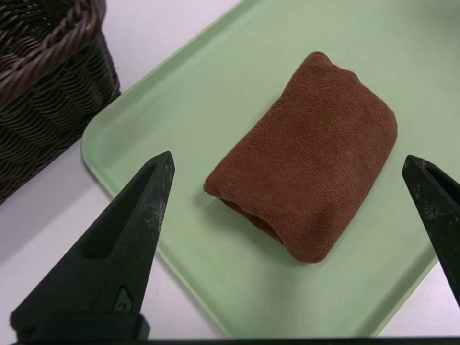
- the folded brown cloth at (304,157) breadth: 11.8 cm
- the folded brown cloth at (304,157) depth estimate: 17.8 cm
